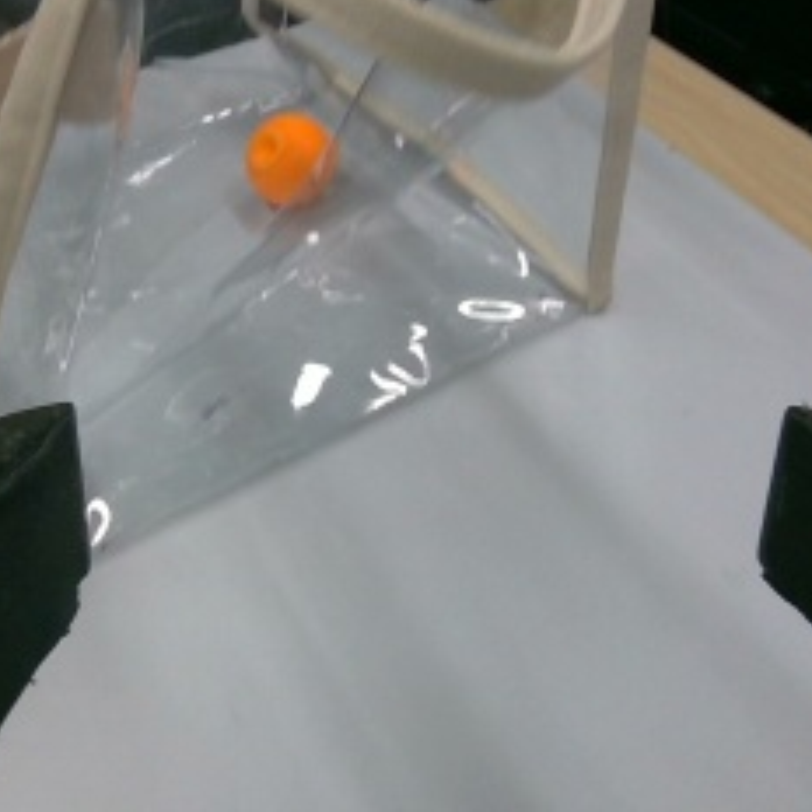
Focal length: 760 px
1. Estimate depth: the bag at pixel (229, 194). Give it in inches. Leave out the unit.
14.2
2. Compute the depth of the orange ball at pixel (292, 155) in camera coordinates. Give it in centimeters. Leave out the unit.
34.4
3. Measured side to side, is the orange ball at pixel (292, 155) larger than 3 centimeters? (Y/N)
Y
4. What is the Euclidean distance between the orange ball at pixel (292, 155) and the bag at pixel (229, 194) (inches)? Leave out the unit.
1.5
